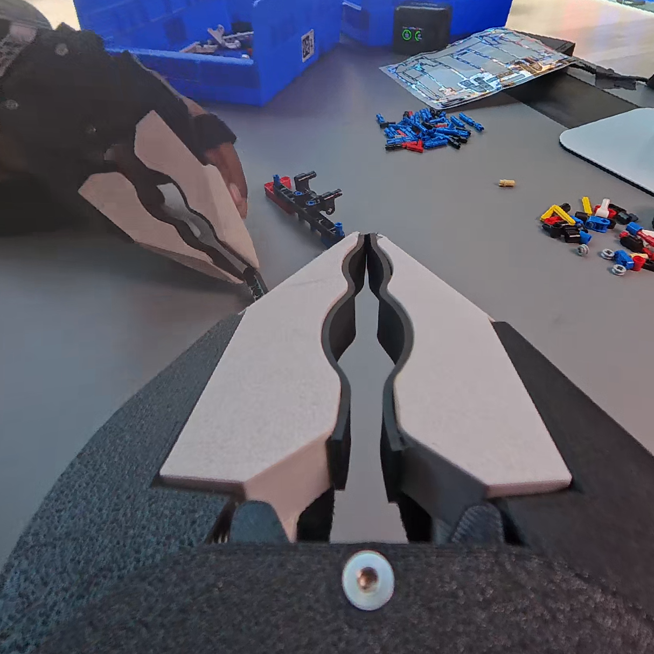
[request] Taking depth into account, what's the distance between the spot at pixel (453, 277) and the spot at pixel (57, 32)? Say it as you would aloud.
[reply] Ten inches
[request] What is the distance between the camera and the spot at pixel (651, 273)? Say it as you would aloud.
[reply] Ten inches
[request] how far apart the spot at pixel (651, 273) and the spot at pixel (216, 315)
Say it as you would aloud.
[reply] Eleven inches
